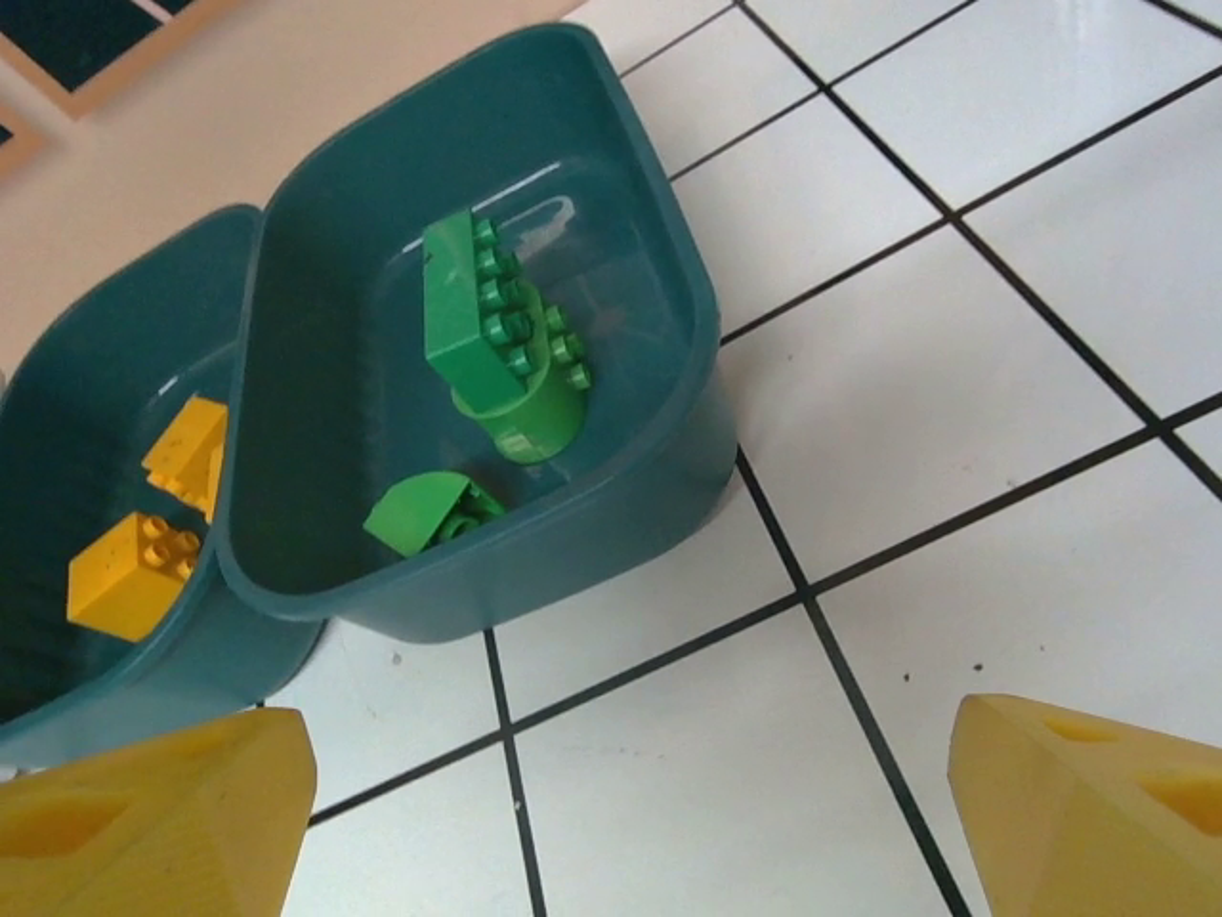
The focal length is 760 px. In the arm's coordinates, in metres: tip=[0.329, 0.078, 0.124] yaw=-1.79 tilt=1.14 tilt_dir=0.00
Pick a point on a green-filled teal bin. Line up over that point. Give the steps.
Green-filled teal bin: at (524, 134)
Where the gripper would land: (836, 864)
Error right in the picture ≈ -0.078 m
Error up in the picture ≈ 0.298 m
Picture right, in the arm's axes = (cos(yaw), sin(yaw)) = (cos(-1.79), sin(-1.79)) = (-0.217, -0.976)
Picture up, in the arm's axes = (-sin(yaw), cos(yaw)) = (0.976, -0.217)
Move = error right * picture right + error up * picture up = -0.078 * (-0.217, -0.976) + 0.298 * (0.976, -0.217) = (0.308, 0.011) m
Target = tip + move = (0.329, 0.078) + (0.308, 0.011) = (0.637, 0.089) m
Length of the move = sqrt(0.308^2 + 0.011^2) = 0.308 m
Lined up before moving (within 0.02 m)? 0.308 >= 0.02, so no
